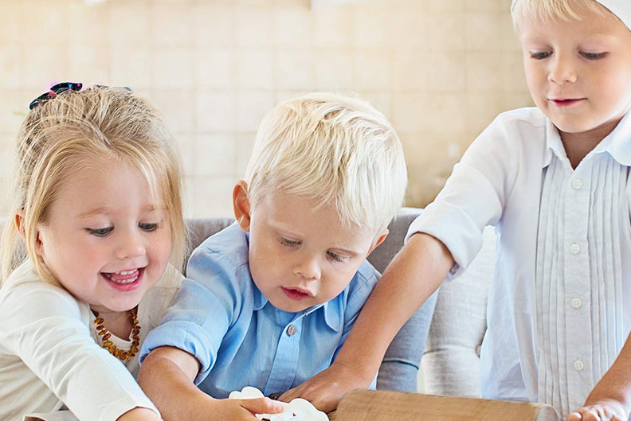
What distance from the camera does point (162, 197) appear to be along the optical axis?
1.13 meters

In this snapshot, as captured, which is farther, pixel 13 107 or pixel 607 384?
pixel 13 107

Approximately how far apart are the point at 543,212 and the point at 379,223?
252 mm

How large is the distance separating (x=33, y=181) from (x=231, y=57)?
2064 millimetres

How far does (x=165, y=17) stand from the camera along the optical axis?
10.1 ft

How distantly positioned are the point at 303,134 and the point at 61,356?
0.34 m

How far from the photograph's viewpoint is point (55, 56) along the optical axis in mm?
3018

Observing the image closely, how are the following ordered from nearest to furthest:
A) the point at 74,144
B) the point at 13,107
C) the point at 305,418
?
1. the point at 305,418
2. the point at 74,144
3. the point at 13,107

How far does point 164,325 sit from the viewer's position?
1.09 m

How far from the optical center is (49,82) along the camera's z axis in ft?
9.95

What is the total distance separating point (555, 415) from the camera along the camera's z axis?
2.99 feet

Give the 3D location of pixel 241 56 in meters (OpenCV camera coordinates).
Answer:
(-0.21, -0.44, 3.15)

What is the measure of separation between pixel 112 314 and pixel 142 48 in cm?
198

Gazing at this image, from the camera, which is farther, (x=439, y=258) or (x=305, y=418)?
(x=439, y=258)

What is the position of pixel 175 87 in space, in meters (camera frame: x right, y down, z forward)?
(-0.39, -0.34, 3.10)

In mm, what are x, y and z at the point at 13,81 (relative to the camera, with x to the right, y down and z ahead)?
(-812, -348, 2996)

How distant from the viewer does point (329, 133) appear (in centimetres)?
115

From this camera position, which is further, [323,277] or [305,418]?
[323,277]

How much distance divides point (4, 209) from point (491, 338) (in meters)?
0.62

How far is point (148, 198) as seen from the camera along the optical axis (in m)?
1.10

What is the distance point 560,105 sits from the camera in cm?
123

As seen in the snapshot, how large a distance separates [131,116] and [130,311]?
217mm

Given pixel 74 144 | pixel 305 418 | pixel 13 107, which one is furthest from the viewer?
pixel 13 107
